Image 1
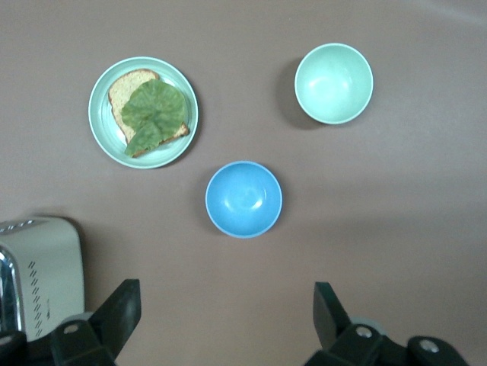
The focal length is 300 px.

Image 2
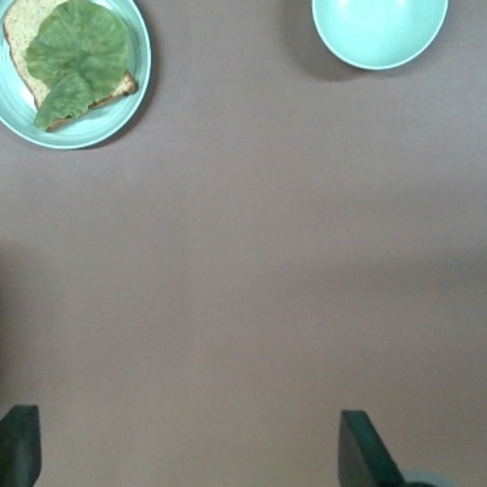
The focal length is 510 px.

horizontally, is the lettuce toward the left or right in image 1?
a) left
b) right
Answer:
a
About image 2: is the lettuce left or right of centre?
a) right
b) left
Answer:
b
